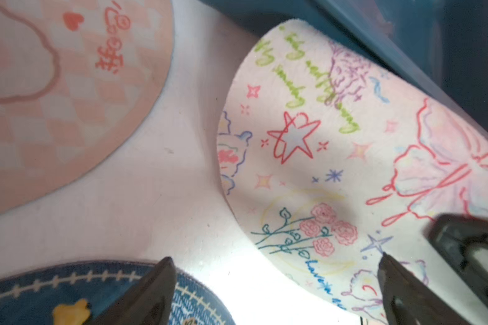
Q: Please say whether the pale coaster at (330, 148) lies to the right of the robot's hand. (Y/N)
A: Y.
Q: In the wrist-mounted camera's frame, is an up or a down shift needed to point at the pale coaster?
A: Up.
